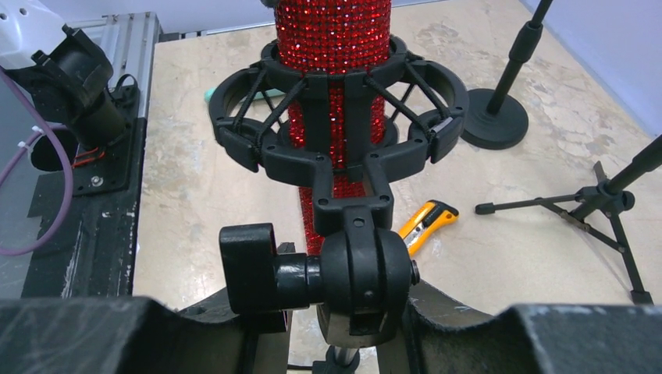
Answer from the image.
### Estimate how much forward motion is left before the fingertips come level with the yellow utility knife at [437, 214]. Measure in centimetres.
17 cm.

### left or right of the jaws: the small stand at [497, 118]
Right.

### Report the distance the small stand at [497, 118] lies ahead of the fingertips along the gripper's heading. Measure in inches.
12 in.

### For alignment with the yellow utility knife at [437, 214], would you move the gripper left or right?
Right.

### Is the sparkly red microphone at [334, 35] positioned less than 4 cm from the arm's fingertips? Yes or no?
No.

